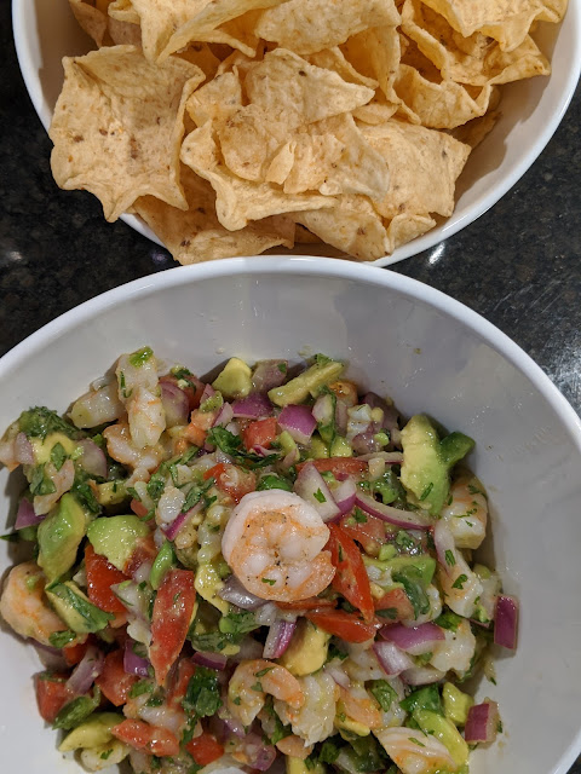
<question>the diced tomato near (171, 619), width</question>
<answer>Approximately 0.4 inches.</answer>
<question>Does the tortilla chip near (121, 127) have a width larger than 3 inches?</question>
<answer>Nope.</answer>
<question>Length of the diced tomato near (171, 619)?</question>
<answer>Approximately 1.3 inches.</answer>
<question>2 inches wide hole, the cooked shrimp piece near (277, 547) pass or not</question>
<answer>Yep.</answer>
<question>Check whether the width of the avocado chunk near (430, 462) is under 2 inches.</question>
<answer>Yep.</answer>
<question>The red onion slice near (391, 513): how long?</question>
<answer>Approximately 0.9 inches.</answer>
